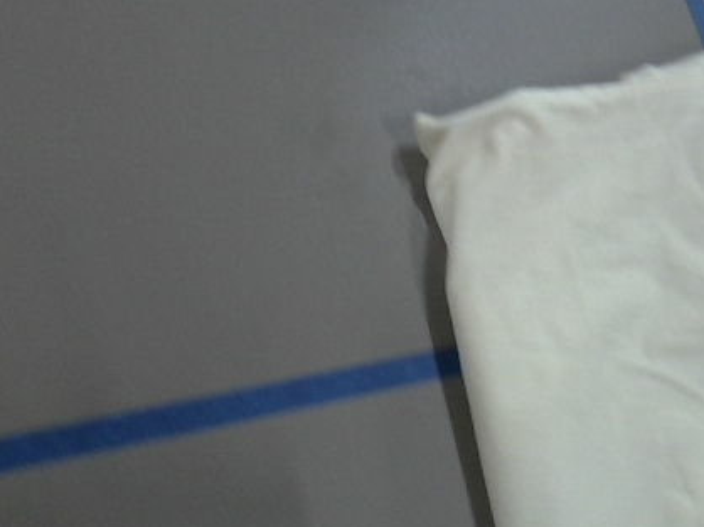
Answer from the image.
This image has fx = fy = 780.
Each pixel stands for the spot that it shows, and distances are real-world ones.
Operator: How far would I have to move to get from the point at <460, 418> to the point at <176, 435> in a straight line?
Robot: 86 millimeters
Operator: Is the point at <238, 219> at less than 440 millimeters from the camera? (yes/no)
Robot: Yes
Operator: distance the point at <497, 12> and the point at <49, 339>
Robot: 197 millimeters
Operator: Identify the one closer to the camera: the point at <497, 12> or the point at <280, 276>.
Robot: The point at <280, 276>
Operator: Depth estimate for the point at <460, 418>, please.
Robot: 246 millimeters
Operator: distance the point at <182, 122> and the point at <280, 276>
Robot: 60 millimeters
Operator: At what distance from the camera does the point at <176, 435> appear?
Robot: 228 millimeters
